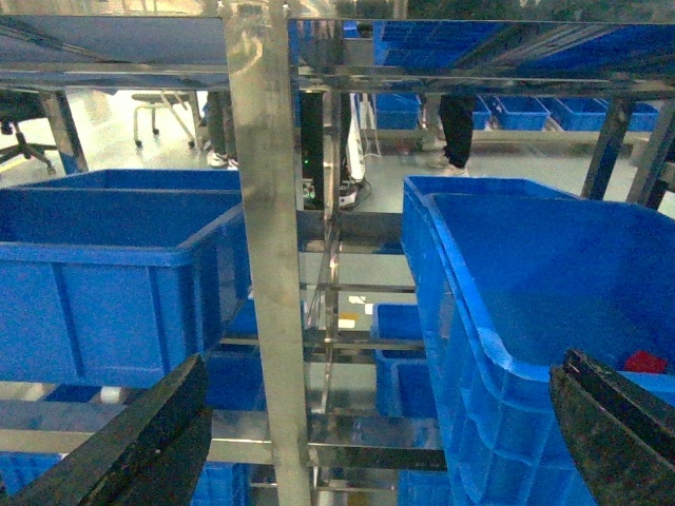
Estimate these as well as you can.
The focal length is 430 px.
Prompt: Which is closer: the shelf located at (269, 265), the spot at pixel (649, 473)? Reply in plain English.
Response: Pretty sure it's the spot at pixel (649, 473).

Prompt: The spot at pixel (180, 278) or the spot at pixel (248, 81): which one is farther away from the camera? Reply in plain English.
Response: The farther one is the spot at pixel (180, 278).

Prompt: Compare the depth of the spot at pixel (482, 444) and the spot at pixel (394, 356); which is closer to the camera? Reply in plain English.
Response: The spot at pixel (482, 444), it seems.

Prompt: From where this photo was taken, how far away is the spot at pixel (470, 361)? Reply in plain English.
Response: 33 centimetres.

Prompt: From this vantage point, how far off is the spot at pixel (631, 471)? Reply in plain English.
Response: About 8 centimetres from the camera.

